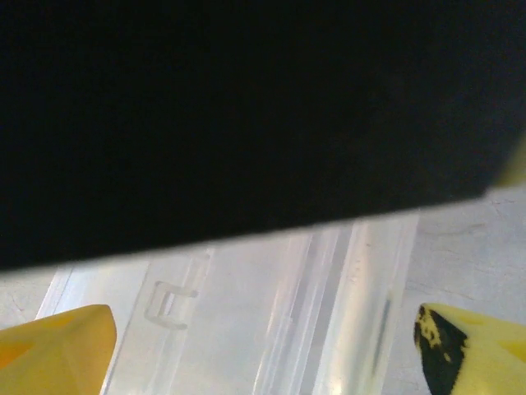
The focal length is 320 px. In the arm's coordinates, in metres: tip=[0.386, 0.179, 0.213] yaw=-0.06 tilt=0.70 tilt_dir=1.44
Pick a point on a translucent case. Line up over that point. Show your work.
Translucent case: pixel (283, 313)
Spot straight below the gripper: (251, 292)
Gap right in the picture ≈ 0.029 m
Gap up in the picture ≈ -0.018 m
Picture right, in the arm's axes = (cos(yaw), sin(yaw)) = (cos(-0.06), sin(-0.06)) = (0.998, -0.060)
Picture up, in the arm's axes = (-sin(yaw), cos(yaw)) = (0.060, 0.998)
Move = gap right * picture right + gap up * picture up = 0.029 * (0.998, -0.060) + (-0.018) * (0.060, 0.998) = (0.028, -0.020) m
New position = tip + move = (0.386, 0.179) + (0.028, -0.020) = (0.414, 0.159) m
Length of the move = sqrt(0.028^2 + (-0.020)^2) = 0.034 m
Lined up to begin with (within 0.02 m)? 0.034 >= 0.02, so no
